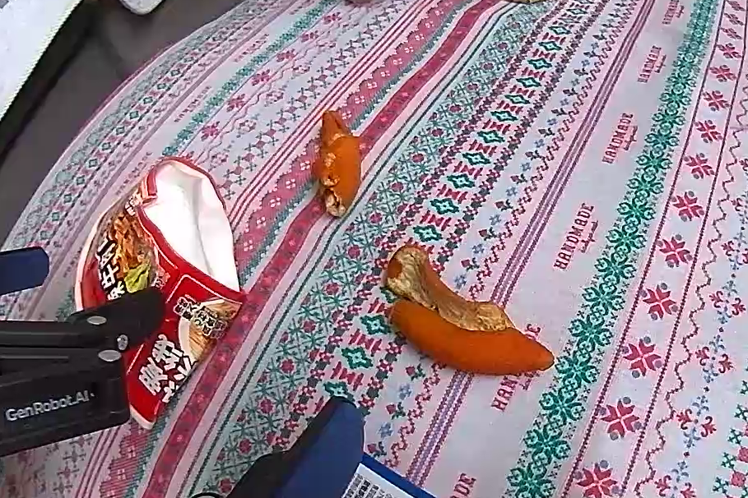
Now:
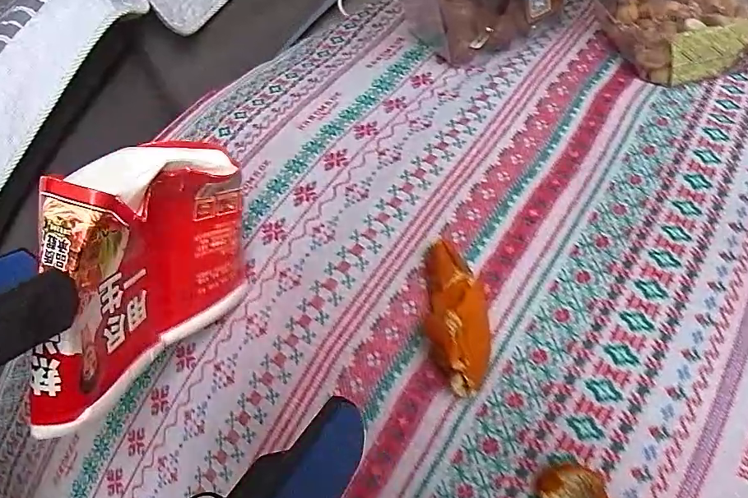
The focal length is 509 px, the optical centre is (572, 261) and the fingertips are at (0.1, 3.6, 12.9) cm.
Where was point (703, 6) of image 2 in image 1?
out of view
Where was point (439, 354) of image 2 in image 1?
[321, 191]
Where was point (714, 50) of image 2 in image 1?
out of view
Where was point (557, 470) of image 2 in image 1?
[396, 254]
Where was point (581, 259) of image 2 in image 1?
[437, 120]
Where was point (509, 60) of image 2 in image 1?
out of view
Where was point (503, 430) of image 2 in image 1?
[364, 238]
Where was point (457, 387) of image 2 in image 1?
[330, 206]
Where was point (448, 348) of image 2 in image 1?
[324, 178]
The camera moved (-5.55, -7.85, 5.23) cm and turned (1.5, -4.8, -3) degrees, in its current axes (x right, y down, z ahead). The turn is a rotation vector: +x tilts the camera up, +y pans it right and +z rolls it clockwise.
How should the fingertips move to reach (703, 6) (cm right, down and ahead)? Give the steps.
In image 1: out of view, so can't triangulate
Estimated depth ~ 26.6 cm
Right of the camera ~ 7.7 cm
Down from the camera ~ -15.1 cm
Offset = (right, down, depth) - fingertips = (7.7, -15.1, 26.6) - (0.1, 3.6, 12.9) = (7.6, -18.7, 13.7) cm
Would the fingertips close on that exact spot? no
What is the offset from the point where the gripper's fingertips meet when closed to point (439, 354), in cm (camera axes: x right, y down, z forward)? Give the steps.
In image 1: (321, 191)
Lens distortion: too large to triangulate
Estimated depth ~ 20.0 cm
Right of the camera ~ -5.4 cm
Down from the camera ~ 3.8 cm
Offset = (right, down, depth) - fingertips = (-5.4, 3.8, 20.0) - (0.1, 3.6, 12.9) = (-5.5, 0.2, 7.1) cm
Would the fingertips close on that exact spot? no
